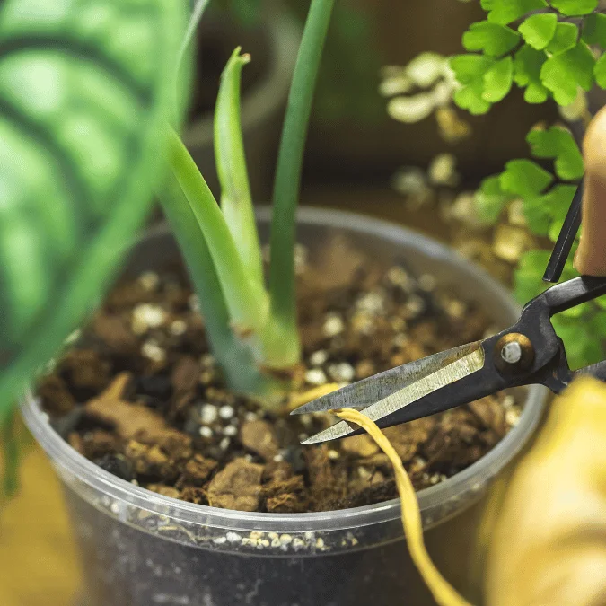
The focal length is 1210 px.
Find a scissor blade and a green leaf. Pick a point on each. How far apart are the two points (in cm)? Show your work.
Scissor blade: pixel (428, 395), depth ≈ 28.5 cm
Green leaf: pixel (236, 168), depth ≈ 32.2 cm
Offset across the image ≈ 7.4 cm
Depth offset = 32.2 - 28.5 = 3.7 cm
Straight-line distance = √(offset across the image² + depth offset²) = √(7.4² + 3.7²) = 8.3 cm
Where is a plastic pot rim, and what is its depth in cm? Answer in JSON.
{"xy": [333, 516], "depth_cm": 29.7}
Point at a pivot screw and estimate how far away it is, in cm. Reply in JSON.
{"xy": [513, 353], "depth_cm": 28.0}
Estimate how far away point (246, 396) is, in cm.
35.2
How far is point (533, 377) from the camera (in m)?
0.284
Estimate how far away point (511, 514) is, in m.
0.244
